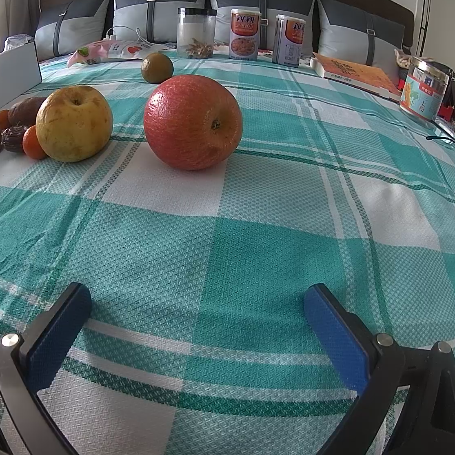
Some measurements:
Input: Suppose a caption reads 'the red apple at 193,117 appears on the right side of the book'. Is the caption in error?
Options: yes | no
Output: yes
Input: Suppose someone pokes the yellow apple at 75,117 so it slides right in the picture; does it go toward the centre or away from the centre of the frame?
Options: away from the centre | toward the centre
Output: toward the centre
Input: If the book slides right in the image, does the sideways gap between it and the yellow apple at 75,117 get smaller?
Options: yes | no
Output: no
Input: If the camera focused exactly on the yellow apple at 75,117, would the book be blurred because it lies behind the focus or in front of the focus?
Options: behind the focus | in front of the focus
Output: behind the focus
